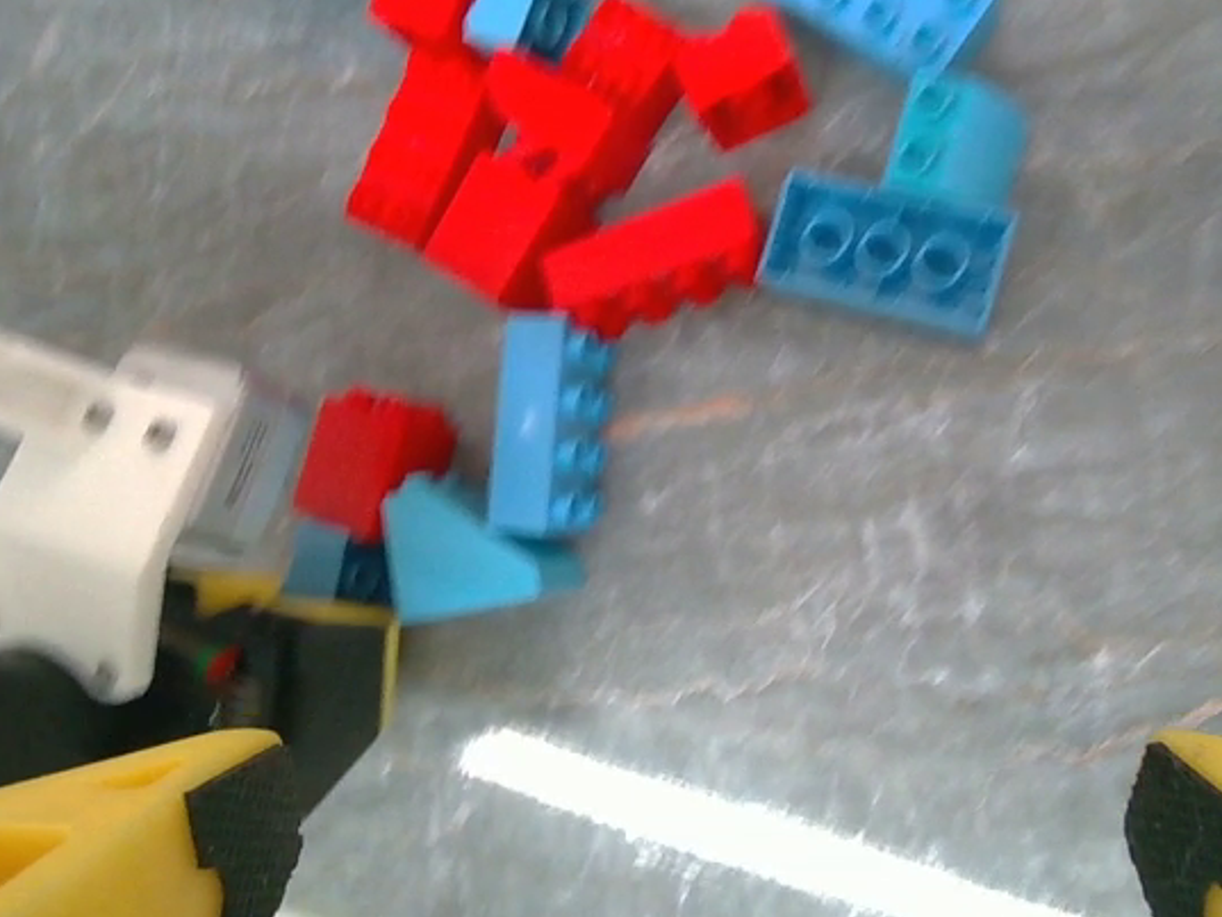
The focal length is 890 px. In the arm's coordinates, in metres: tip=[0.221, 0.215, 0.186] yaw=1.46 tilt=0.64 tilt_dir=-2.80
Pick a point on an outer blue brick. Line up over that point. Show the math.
Outer blue brick: pixel (909, 5)
Where the gripper would land: (895, 621)
Error right in the picture ≈ 0.011 m
Error up in the picture ≈ 0.173 m
Picture right, in the arm's axes = (cos(yaw), sin(yaw)) = (cos(1.46), sin(1.46)) = (0.111, 0.994)
Picture up, in the arm's axes = (-sin(yaw), cos(yaw)) = (-0.994, 0.111)
Move = error right × picture right + error up × picture up = 0.011 × (0.111, 0.994) + 0.173 × (-0.994, 0.111) = (-0.171, 0.030) m
Target = tip + move = (0.221, 0.215) + (-0.171, 0.030) = (0.050, 0.245) m
Length of the move = √((-0.171)² + 0.030²) = 0.174 m
Lined up to begin with (within 0.02 m)? 0.174 ≥ 0.02, so no
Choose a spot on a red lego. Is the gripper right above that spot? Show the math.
Red lego: pixel (676, 255)
Where the gripper would land: (895, 621)
Error right in the picture ≈ -0.055 m
Error up in the picture ≈ 0.104 m
Picture right, in the arm's axes = (cos(yaw), sin(yaw)) = (cos(1.46), sin(1.46)) = (0.111, 0.994)
Picture up, in the arm's axes = (-sin(yaw), cos(yaw)) = (-0.994, 0.111)
Move = error right × picture right + error up × picture up = -0.055 × (0.111, 0.994) + 0.104 × (-0.994, 0.111) = (-0.109, -0.043) m
Target = tip + move = (0.221, 0.215) + (-0.109, -0.043) = (0.112, 0.172) m
Length of the move = √((-0.109)² + (-0.043)²) = 0.117 m
Lined up (within 0.02 m)? 0.117 ≥ 0.02, so no
